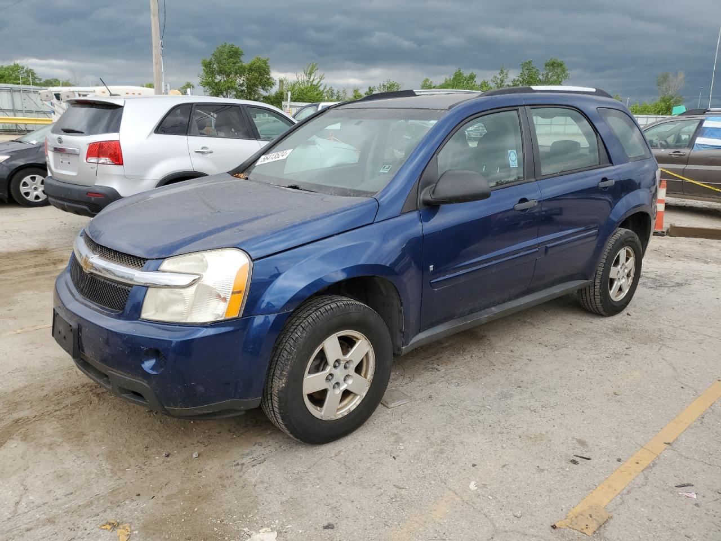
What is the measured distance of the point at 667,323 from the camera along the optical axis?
503cm

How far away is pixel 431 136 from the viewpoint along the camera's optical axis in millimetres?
3574

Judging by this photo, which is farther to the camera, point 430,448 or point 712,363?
point 712,363

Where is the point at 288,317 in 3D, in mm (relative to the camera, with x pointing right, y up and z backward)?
(-337, -221, -2883)

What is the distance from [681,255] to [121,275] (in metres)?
6.91

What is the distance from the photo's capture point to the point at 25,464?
2939mm

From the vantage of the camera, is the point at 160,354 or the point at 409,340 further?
the point at 409,340

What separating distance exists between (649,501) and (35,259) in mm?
6352

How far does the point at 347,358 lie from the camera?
3080 mm

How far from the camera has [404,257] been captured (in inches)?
129

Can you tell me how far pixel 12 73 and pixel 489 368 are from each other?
90.2m

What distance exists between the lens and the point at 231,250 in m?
2.76

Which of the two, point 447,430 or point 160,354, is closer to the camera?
point 160,354

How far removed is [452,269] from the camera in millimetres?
3557

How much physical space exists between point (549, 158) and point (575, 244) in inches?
25.9

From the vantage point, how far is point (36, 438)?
3.16 meters

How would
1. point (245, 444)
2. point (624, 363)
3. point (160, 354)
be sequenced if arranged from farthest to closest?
1. point (624, 363)
2. point (245, 444)
3. point (160, 354)

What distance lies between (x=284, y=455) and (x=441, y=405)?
3.32 feet

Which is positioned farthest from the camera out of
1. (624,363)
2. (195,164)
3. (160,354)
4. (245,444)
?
(195,164)

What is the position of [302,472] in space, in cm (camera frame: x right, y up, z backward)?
(-28, -96, -293)

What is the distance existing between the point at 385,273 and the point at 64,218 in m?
7.40

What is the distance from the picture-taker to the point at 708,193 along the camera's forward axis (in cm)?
992

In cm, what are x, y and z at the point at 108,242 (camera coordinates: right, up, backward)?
(-124, 14, -303)
